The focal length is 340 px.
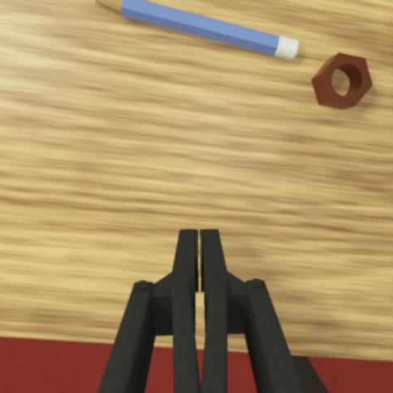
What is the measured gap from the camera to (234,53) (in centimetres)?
18.6

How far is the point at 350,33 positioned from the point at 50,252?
21.1cm

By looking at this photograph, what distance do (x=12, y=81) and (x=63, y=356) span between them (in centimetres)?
101.1

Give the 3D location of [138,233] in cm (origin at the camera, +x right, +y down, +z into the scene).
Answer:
(-3.4, 2.2, 19.8)

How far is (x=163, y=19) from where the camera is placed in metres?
0.17

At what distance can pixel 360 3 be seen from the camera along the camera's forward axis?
0.18 m

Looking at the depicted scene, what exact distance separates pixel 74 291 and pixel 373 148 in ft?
0.64

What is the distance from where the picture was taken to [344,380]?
105.1cm

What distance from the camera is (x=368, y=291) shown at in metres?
0.21

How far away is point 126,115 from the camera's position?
18.8cm

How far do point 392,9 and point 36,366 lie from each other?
1.16 m

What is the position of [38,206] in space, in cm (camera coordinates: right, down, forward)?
(-8.8, 0.5, 19.3)

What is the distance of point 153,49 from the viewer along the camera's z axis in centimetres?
18.4

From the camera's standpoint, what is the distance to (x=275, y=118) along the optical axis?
0.19m

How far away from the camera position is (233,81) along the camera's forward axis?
0.19 metres

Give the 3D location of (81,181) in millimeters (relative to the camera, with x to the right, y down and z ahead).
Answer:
(-64, -9, 192)

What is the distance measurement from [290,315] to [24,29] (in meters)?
0.22
